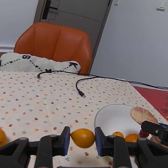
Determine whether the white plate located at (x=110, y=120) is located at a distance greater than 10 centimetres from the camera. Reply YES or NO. YES
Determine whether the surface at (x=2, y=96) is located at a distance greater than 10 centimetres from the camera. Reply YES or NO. YES
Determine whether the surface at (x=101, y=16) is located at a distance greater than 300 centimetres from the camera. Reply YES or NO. NO
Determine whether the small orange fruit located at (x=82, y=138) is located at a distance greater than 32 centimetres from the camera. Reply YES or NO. NO
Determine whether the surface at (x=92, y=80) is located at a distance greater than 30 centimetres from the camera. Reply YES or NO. YES
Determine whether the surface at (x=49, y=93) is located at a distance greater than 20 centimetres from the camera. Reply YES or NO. YES
